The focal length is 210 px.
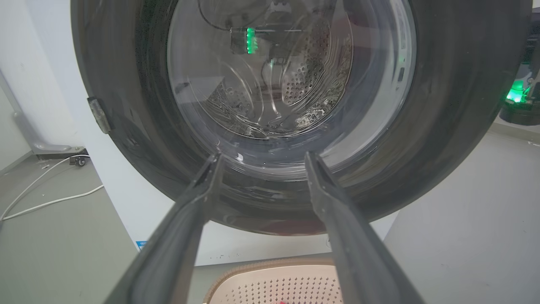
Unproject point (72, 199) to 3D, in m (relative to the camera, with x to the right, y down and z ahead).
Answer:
(-0.745, 0.198, 0.759)

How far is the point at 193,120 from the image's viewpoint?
1.095 ft

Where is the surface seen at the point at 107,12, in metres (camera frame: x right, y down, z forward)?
(-0.174, -0.146, 0.215)

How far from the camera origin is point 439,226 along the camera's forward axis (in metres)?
0.67

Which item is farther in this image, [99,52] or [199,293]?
[199,293]

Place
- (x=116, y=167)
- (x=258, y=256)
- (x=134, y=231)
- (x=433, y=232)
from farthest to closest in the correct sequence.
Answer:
(x=433, y=232), (x=258, y=256), (x=134, y=231), (x=116, y=167)

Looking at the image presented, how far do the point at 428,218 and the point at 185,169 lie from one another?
2.631 ft

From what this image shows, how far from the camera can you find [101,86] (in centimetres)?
25.1

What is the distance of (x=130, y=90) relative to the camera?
264 mm

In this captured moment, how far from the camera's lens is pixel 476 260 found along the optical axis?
56.2cm

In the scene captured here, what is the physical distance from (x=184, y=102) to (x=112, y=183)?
202mm

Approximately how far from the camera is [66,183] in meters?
0.83

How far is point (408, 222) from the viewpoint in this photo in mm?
682

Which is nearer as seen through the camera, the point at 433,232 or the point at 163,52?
the point at 163,52

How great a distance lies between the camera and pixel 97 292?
0.49 m

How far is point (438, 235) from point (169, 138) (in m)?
0.82

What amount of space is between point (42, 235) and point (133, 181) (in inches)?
23.47

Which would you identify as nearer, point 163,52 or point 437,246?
point 163,52

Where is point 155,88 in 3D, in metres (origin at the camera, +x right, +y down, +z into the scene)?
(-0.155, -0.081, 0.281)

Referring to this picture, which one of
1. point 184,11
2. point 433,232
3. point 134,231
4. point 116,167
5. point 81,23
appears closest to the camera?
point 81,23

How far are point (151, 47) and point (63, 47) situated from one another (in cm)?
10.6

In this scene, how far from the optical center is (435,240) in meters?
0.62

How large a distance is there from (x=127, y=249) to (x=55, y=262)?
19.5cm
